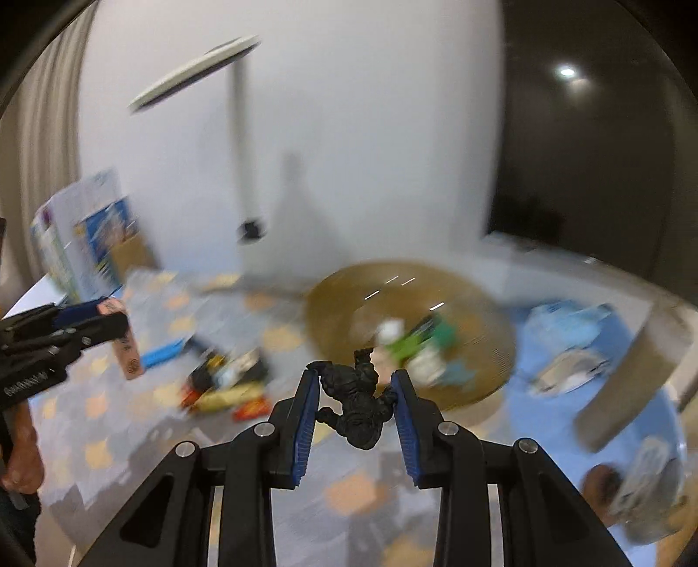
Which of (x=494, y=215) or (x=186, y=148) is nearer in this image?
(x=494, y=215)

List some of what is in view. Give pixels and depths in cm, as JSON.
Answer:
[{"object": "patterned bench", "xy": [349, 488], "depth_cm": 21.0}, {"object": "black figurine", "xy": [356, 403], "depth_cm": 11.0}]

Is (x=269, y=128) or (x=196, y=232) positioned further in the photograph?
(x=196, y=232)

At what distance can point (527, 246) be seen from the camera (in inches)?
11.48

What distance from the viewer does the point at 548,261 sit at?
395mm

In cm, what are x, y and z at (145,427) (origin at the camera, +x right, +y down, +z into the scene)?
(-25.3, 14.6, 23.3)

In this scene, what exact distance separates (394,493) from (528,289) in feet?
1.421

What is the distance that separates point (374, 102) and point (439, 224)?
0.223 metres

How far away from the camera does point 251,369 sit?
292 millimetres

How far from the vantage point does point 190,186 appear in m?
0.428

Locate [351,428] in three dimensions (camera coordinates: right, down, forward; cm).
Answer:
(0.0, 5.0, 10.4)

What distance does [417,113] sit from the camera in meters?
0.311

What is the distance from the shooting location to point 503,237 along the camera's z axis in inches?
11.61

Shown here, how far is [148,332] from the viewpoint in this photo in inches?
14.58

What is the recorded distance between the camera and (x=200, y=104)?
0.326 m

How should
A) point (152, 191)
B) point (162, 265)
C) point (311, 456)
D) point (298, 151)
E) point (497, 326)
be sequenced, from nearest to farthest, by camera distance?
point (311, 456), point (497, 326), point (298, 151), point (152, 191), point (162, 265)

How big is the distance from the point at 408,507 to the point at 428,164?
1.437ft

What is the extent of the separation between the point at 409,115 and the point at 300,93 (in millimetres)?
173
